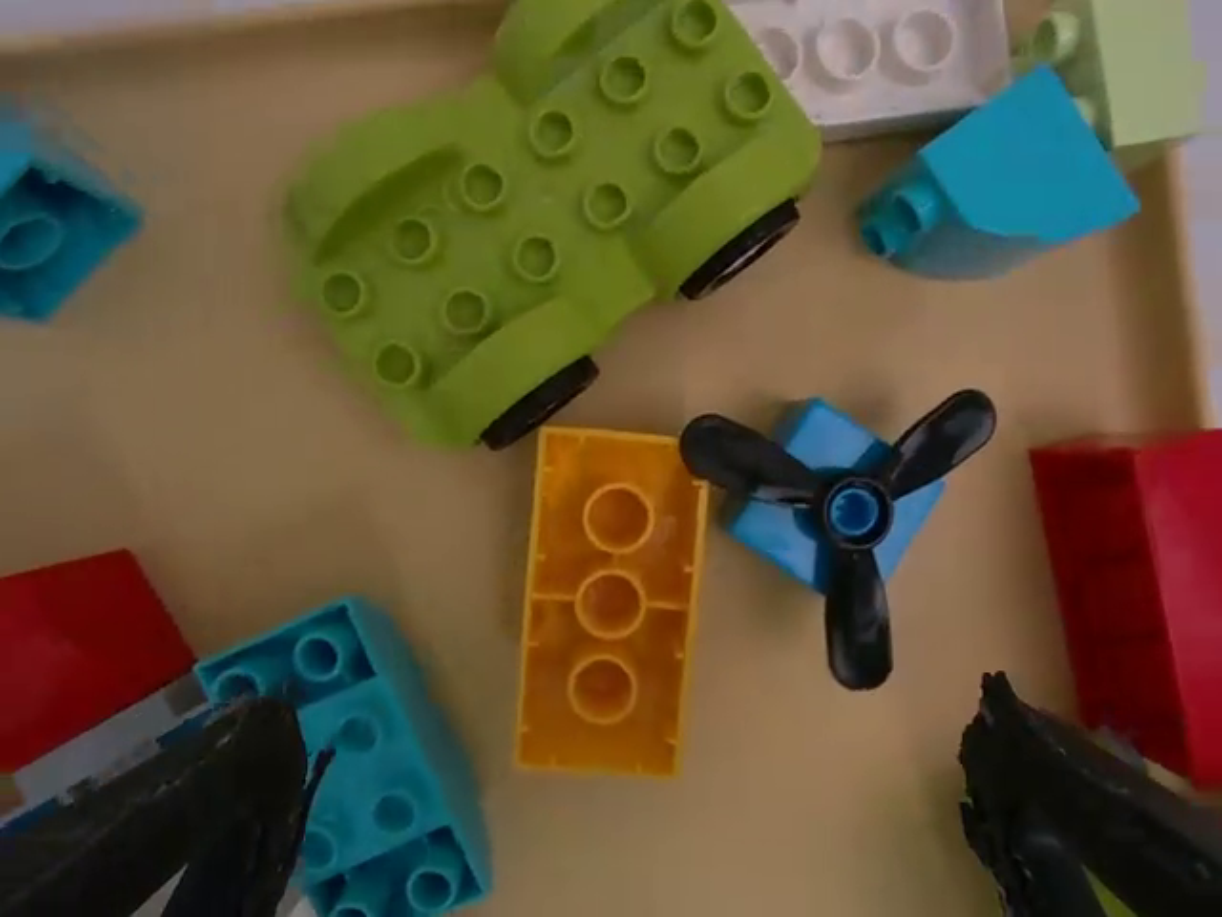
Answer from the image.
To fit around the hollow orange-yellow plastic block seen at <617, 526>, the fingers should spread 3.2 cm.
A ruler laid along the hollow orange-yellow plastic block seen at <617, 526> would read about 6.5 cm.
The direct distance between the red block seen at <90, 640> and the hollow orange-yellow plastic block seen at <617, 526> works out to 10.0 cm.
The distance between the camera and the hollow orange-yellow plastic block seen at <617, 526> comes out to 14.5 cm.
